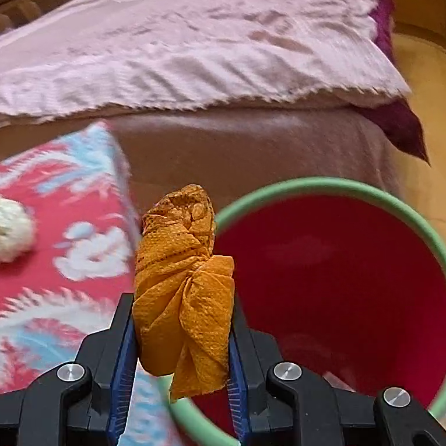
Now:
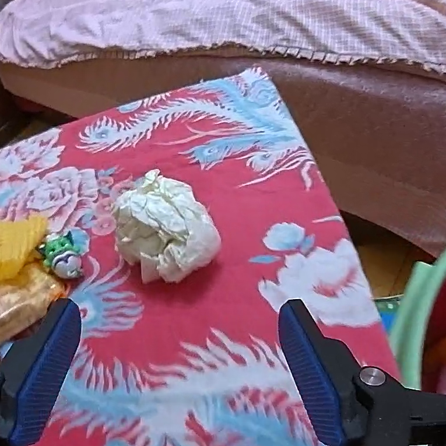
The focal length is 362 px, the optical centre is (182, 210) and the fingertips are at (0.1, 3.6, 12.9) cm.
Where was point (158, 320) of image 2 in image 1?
out of view
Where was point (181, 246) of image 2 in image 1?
[6, 236]
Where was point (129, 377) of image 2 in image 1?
out of view
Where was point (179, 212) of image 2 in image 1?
[6, 216]
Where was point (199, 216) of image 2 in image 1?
[18, 218]
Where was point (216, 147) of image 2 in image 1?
[53, 182]
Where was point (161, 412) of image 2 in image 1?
out of view
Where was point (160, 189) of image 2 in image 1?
out of view
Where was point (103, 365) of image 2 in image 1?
out of view
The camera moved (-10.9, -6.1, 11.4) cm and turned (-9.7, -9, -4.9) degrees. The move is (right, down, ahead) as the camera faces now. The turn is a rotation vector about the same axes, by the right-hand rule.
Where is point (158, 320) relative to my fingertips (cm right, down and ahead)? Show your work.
Same point in image 1: out of view, so can't triangulate
Estimated depth ~ 21.0 cm
Right of the camera ~ -1.4 cm
Down from the camera ~ 6.6 cm
Offset = (right, down, depth) - fingertips = (-1.4, 6.6, 21.0) - (0.1, 3.6, 12.9) = (-1.5, 3.0, 8.1) cm
Between the fingers? no
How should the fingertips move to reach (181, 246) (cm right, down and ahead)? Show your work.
Same point in image 1: (6, 236)
Lens distortion: too large to triangulate
Estimated depth ~ 20.5 cm
Right of the camera = (x - centre x) * depth / focal length = (181 - 182) * 20.5 / 362 = -0.1 cm
Down from the camera = (y - centre y) * depth / focal length = (246 - 210) * 20.5 / 362 = 2.0 cm
Offset = (right, down, depth) - fingertips = (-0.1, 2.0, 20.5) - (0.1, 3.6, 12.9) = (-0.2, -1.6, 7.6) cm
Between the fingers? no
